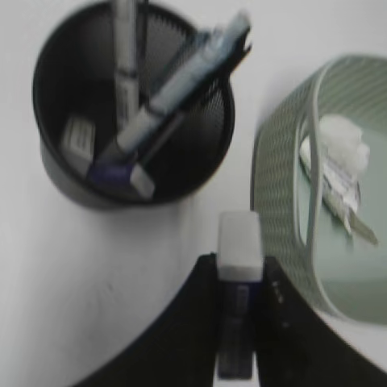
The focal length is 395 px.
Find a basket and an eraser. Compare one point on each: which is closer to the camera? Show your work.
Basket: at (281, 202), depth ≈ 22.6 cm
Eraser: at (239, 235), depth ≈ 10.6 cm
Compare the depths: 10.6 < 22.6
Closer: eraser
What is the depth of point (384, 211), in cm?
33.9
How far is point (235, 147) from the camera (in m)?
0.288
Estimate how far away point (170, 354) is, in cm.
7.0
